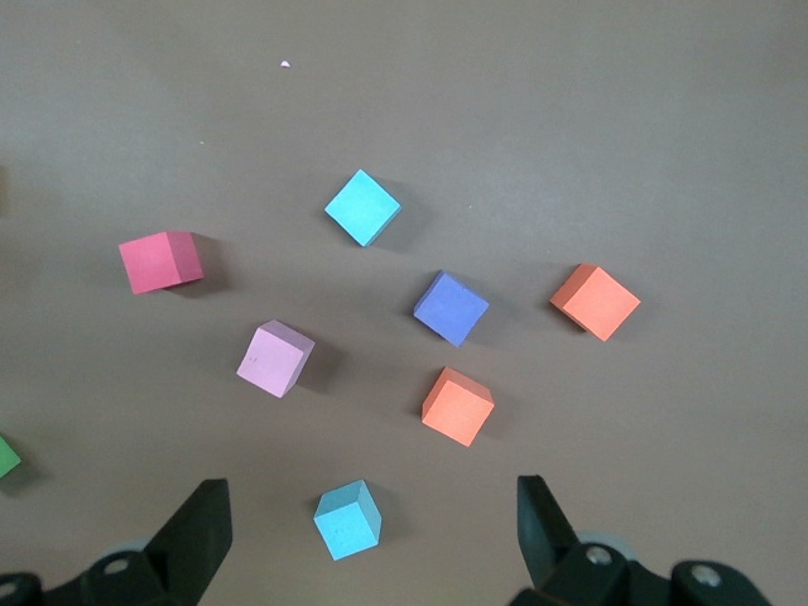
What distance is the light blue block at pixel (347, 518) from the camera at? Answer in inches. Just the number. 22.9
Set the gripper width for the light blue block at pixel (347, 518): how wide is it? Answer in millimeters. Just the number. 76
